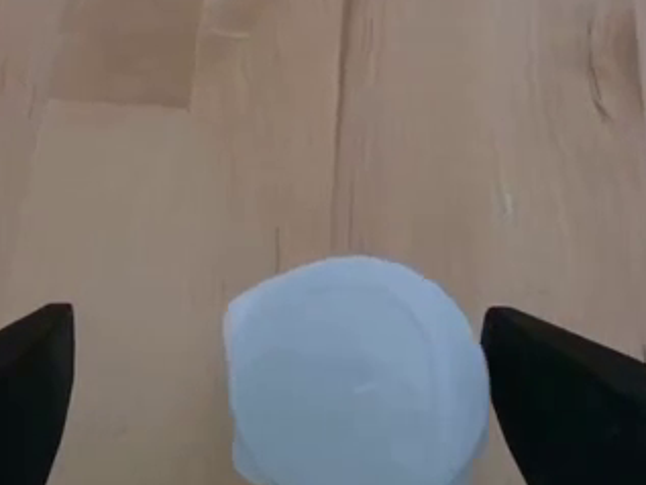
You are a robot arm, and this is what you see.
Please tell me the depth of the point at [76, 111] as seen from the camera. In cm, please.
19.8
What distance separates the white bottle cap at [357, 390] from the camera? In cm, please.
9.9
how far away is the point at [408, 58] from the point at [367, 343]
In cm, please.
13.5
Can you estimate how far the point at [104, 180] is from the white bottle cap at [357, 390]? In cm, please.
12.4
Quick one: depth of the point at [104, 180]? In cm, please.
19.3
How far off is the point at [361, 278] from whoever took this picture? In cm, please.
10.4
